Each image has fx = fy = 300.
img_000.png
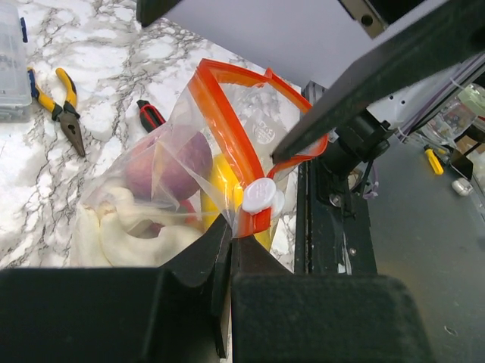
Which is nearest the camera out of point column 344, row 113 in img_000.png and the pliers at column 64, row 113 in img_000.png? point column 344, row 113 in img_000.png
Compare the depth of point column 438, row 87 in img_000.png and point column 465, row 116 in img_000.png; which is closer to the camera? point column 438, row 87 in img_000.png
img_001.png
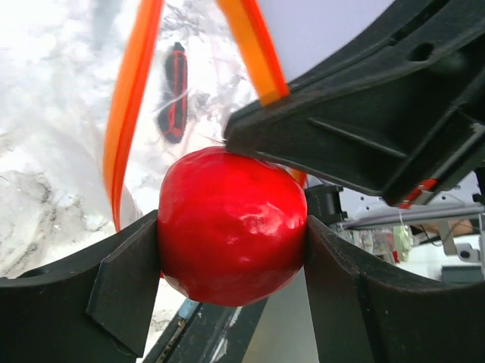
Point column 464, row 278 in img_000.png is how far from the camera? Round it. 56 cm
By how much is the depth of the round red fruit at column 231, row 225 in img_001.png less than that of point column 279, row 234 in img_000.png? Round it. 33 cm
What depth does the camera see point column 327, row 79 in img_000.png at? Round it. 78 cm
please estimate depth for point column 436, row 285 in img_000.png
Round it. 51 cm
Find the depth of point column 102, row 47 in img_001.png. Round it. 35 cm
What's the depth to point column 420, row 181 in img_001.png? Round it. 13 cm
